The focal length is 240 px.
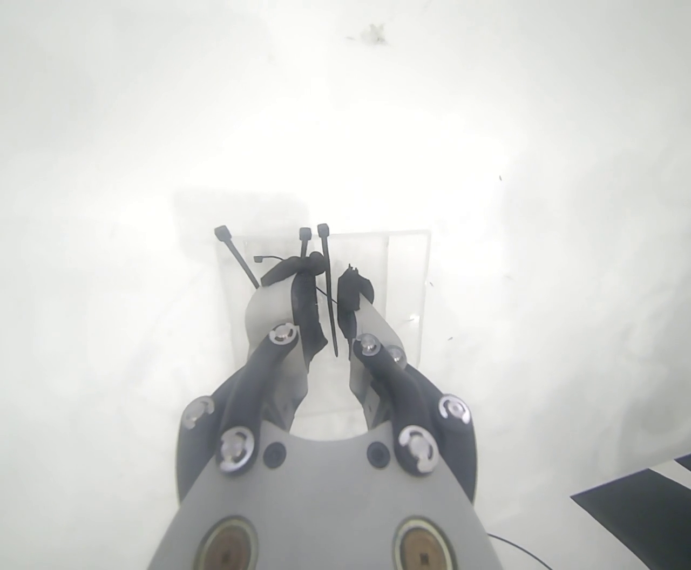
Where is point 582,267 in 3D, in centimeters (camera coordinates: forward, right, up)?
(18.2, 18.9, 1.2)

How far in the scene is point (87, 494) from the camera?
16.4cm

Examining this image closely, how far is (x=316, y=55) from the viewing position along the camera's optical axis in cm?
12.2

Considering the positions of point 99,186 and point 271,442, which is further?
point 99,186

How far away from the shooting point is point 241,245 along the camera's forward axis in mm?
139

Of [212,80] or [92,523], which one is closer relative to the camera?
[212,80]

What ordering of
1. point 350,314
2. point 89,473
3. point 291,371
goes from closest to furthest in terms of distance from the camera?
point 291,371, point 350,314, point 89,473

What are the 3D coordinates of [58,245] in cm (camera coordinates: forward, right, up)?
(12.5, -14.3, 2.0)

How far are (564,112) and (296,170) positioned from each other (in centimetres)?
17.0

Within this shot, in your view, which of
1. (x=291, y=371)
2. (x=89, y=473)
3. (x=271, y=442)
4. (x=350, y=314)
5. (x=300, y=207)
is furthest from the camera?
(x=89, y=473)

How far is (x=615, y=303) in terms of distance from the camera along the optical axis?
0.645 feet

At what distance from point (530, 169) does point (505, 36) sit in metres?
0.07

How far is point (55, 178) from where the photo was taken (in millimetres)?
118

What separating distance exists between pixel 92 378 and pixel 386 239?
0.20 metres

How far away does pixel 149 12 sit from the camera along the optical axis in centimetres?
10.9

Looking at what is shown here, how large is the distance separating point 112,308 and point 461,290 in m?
0.22

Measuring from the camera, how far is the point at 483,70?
0.14 metres

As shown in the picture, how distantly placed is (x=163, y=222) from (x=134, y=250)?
0.074ft

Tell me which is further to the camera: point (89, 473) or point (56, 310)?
point (89, 473)

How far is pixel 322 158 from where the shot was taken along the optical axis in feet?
0.44

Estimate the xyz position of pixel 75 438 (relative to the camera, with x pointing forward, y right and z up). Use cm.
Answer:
(15.3, -16.3, -9.9)

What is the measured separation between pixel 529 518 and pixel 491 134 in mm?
374

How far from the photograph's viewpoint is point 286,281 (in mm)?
122
